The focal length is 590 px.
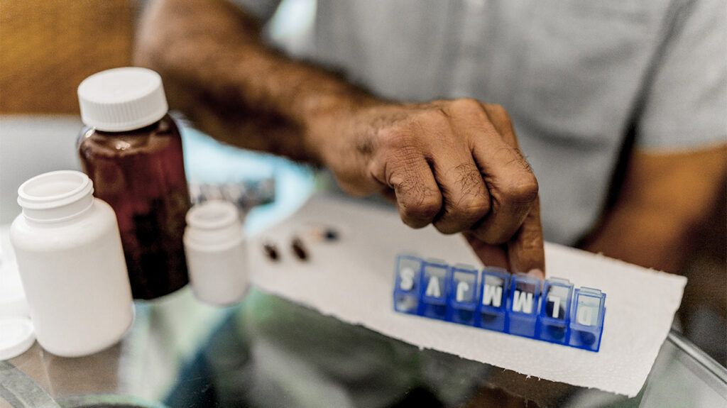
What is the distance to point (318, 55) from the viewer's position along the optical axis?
90cm

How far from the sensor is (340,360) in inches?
18.4

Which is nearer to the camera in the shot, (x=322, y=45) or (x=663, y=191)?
(x=663, y=191)

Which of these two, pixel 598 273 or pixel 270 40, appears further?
pixel 270 40

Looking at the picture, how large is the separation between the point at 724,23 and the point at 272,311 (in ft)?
1.93

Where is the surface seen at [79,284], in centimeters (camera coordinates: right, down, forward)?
(-20, 6, 42)

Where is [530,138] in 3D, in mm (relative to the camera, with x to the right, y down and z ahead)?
(222, -87, 780)

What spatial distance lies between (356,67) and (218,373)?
0.54 m

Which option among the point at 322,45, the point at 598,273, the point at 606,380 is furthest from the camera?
the point at 322,45

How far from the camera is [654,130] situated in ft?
2.41

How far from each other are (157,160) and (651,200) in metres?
0.59

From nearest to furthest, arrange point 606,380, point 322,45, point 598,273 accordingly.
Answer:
1. point 606,380
2. point 598,273
3. point 322,45

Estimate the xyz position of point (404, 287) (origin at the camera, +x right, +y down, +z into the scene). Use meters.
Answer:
(0.04, 0.07, 0.51)

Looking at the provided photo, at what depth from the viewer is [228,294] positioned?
52cm

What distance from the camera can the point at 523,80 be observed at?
0.76 metres

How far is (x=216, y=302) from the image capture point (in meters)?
0.53

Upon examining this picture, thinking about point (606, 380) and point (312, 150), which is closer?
point (606, 380)

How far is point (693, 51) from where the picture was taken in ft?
2.27

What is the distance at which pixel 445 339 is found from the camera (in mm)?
487

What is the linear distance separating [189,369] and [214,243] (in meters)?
0.10

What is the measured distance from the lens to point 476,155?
0.44 m

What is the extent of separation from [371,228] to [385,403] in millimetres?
249

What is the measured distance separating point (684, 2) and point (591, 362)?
1.49 ft
